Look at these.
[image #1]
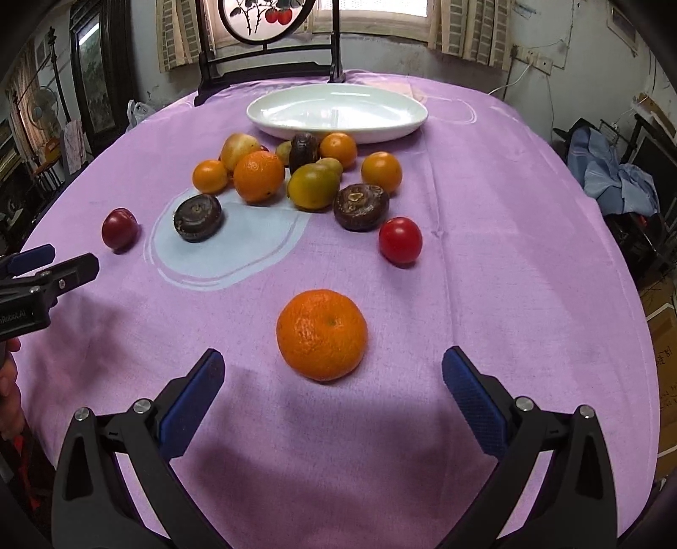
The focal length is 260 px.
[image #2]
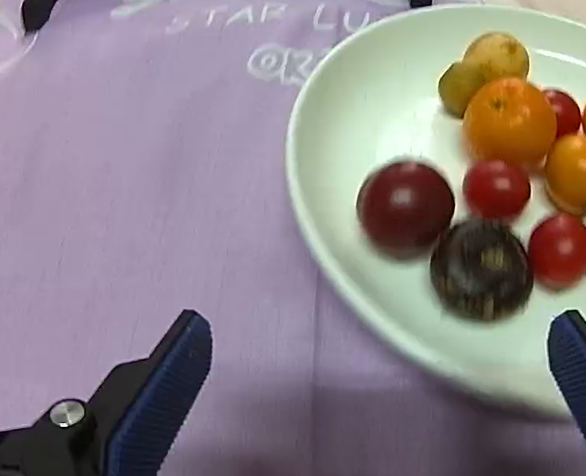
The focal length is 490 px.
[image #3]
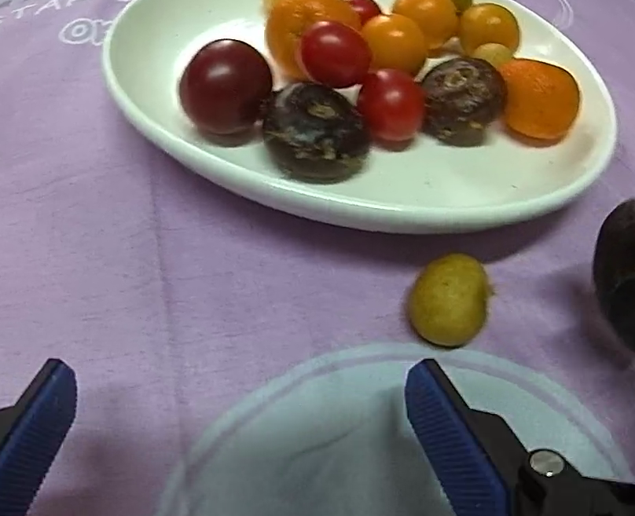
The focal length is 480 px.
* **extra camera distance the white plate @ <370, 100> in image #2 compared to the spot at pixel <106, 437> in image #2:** 172mm
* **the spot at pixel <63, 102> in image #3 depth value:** 211mm
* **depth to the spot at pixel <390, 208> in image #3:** 139mm
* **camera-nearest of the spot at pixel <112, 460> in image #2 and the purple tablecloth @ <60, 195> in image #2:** the spot at pixel <112, 460> in image #2
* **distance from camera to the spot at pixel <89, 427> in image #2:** 79mm
